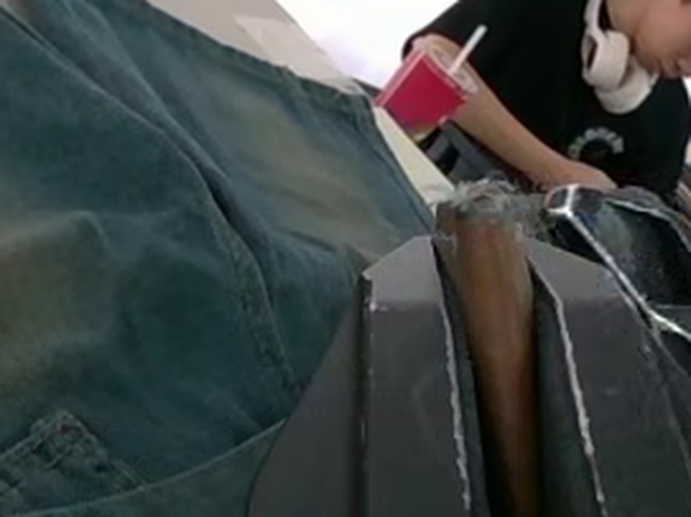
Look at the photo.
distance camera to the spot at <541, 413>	8 centimeters
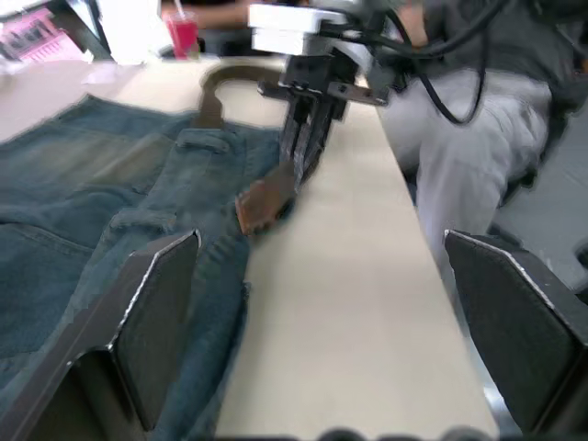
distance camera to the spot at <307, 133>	30 centimeters
